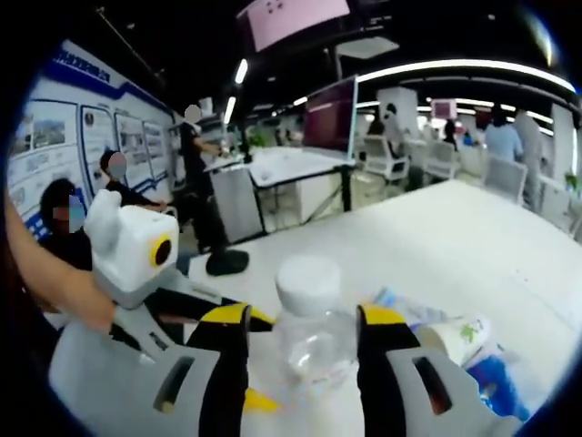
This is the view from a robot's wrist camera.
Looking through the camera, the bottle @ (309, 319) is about 4 inches away.
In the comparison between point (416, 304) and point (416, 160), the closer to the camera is point (416, 304).
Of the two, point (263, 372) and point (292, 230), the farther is point (292, 230).
